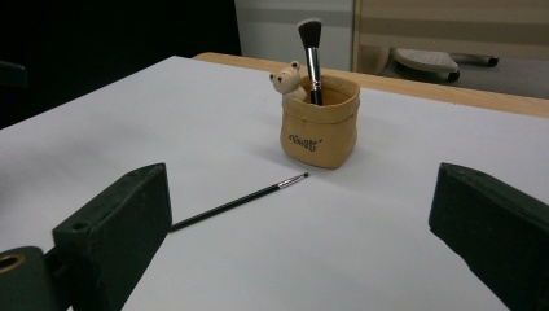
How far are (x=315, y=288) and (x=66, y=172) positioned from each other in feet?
1.092

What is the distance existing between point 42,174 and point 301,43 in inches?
58.80

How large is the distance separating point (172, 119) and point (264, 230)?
0.856ft

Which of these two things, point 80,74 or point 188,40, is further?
point 188,40

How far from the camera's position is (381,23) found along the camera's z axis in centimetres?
136.8

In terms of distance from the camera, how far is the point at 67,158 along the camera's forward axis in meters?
0.376

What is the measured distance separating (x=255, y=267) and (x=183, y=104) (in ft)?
1.086

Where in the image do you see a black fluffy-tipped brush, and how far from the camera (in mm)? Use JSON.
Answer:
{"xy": [311, 49], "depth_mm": 296}

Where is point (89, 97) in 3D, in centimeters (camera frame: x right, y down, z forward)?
(-35.3, -11.0, 53.8)

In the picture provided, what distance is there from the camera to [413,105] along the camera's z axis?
15.03 inches

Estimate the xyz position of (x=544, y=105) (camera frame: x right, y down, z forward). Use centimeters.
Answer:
(36.7, -6.7, 37.9)

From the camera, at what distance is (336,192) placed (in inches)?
10.77

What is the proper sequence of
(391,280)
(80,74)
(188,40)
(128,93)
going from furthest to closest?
(188,40) > (80,74) > (128,93) > (391,280)

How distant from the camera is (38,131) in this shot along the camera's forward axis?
1.473ft

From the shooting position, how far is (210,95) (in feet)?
1.584

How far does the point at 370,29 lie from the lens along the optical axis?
1.403 meters

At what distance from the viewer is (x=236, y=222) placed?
0.849 feet

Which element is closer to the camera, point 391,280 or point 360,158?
point 391,280
